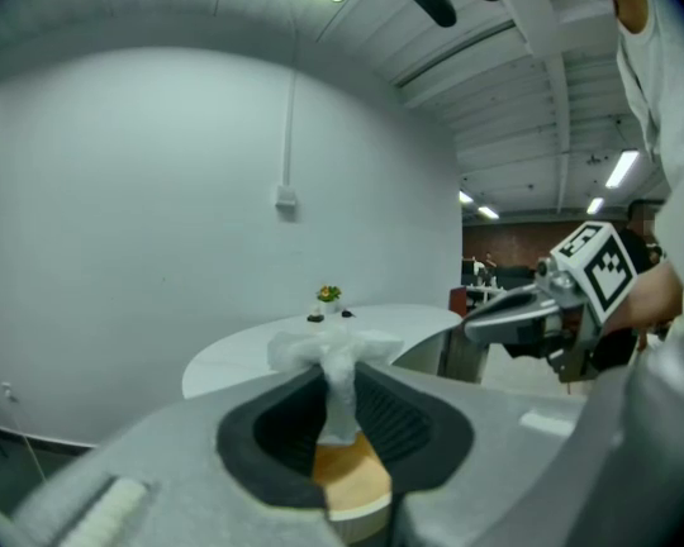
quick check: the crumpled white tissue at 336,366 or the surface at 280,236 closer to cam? crumpled white tissue at 336,366
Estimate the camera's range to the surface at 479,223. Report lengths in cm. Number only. 422.8
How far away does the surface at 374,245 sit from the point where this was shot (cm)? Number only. 112.7
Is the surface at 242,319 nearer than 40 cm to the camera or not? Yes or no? no
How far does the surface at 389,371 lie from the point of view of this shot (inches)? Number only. 3.5
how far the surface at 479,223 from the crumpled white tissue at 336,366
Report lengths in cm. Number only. 556.5
